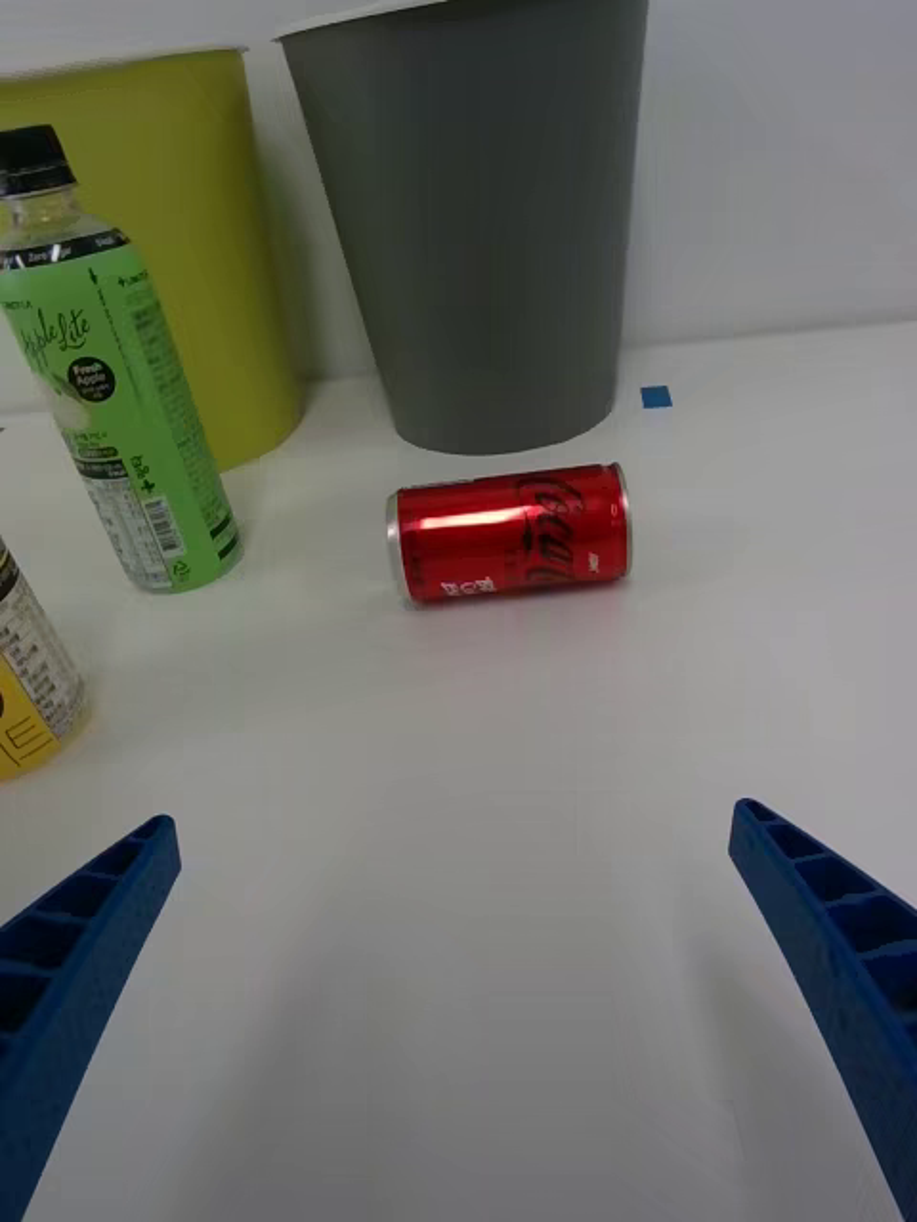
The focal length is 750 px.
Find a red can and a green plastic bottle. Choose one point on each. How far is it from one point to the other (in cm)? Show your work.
Red can: at (507, 533), depth ≈ 32.2 cm
Green plastic bottle: at (121, 392), depth ≈ 32.8 cm
Difference across the image ≈ 18.1 cm
Depth difference = 32.8 - 32.2 = 0.6 cm
Total distance = √(difference across the image² + depth difference²) = √(18.1² + 0.6²) = 18.1 cm
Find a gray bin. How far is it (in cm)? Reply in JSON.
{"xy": [484, 212], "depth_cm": 38.5}
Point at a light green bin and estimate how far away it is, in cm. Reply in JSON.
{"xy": [174, 228], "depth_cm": 41.3}
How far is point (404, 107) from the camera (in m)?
0.356
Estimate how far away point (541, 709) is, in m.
0.290
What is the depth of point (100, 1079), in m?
0.200
